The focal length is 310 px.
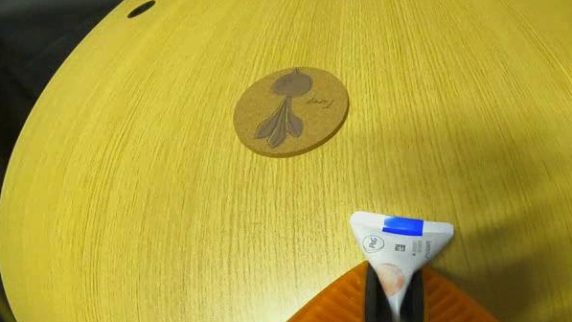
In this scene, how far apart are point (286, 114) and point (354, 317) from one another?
158 millimetres

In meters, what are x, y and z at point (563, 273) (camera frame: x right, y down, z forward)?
(0.147, 0.079, 0.108)

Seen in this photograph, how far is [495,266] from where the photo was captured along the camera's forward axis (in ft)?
0.417

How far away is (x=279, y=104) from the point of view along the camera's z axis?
0.731 feet

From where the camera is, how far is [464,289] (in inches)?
5.01

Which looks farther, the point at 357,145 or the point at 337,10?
the point at 337,10

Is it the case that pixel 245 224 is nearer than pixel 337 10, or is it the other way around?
pixel 245 224

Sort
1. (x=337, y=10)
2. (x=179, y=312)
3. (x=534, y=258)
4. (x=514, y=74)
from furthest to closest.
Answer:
(x=337, y=10), (x=514, y=74), (x=179, y=312), (x=534, y=258)

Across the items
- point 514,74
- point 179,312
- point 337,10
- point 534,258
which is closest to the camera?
point 534,258

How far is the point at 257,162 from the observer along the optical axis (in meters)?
0.205

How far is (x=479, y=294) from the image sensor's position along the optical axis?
123 mm

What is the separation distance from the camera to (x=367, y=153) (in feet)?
0.612

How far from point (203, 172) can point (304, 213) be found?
8.1 centimetres

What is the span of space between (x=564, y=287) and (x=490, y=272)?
2.00 inches

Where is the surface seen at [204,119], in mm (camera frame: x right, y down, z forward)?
(-67, -35, 238)

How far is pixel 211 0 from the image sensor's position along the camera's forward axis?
0.374 metres

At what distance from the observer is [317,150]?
197 millimetres

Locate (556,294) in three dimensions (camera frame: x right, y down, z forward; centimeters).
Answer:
(13.7, 9.1, 10.5)

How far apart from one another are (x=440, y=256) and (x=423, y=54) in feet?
0.609

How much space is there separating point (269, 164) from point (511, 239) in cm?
15.7

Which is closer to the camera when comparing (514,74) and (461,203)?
(461,203)

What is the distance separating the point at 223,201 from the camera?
0.195 m

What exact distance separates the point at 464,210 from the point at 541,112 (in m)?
0.115
